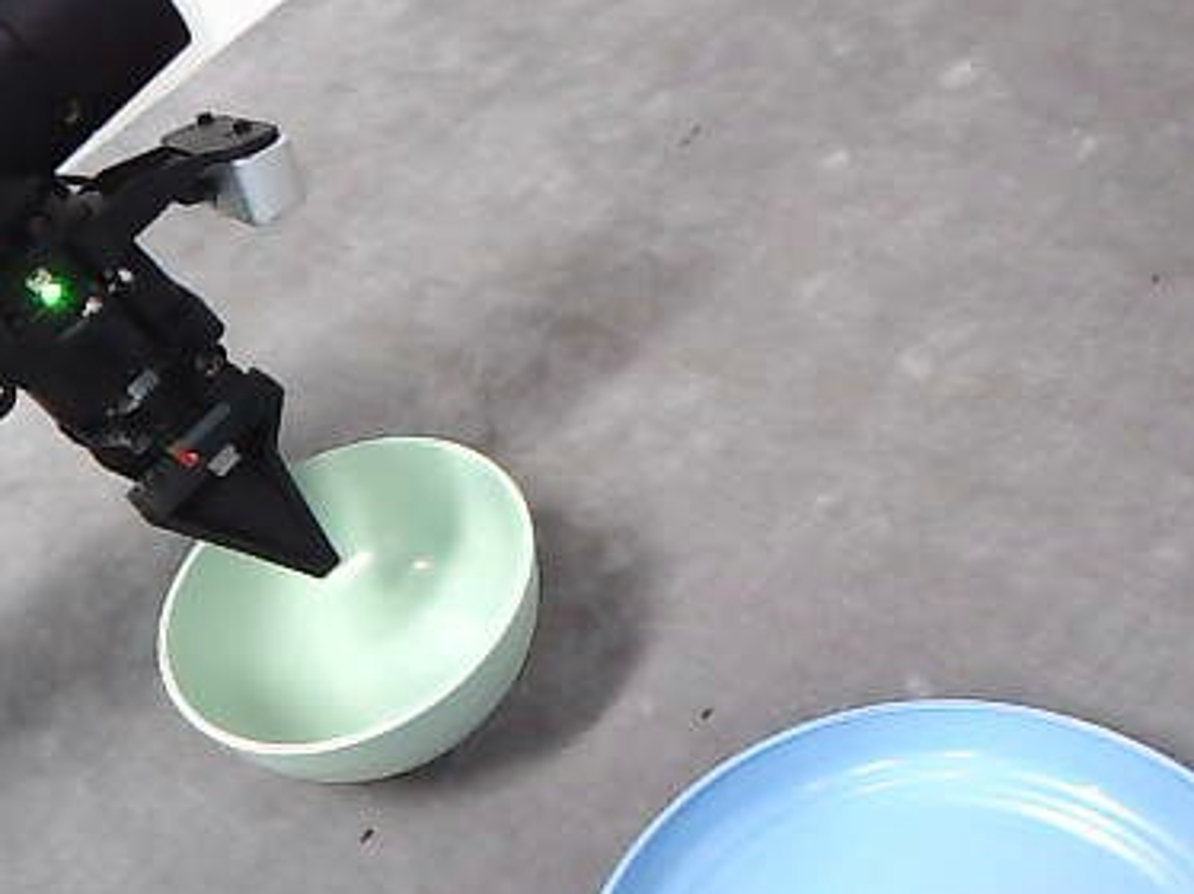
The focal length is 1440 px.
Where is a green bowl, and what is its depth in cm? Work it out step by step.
Position in the image: (359, 672)
Opposite edges: (217, 739), (515, 488)
Apparent size = √((515 - 217)² + (739 - 488)²) = 390 px
Real size ≈ 13.5 cm
Depth = focal length × real size / apparent size = 1440 × 13.5 / 390 = 49.8 cm
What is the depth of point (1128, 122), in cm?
58.9
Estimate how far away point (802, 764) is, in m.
0.432
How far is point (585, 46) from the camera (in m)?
0.746
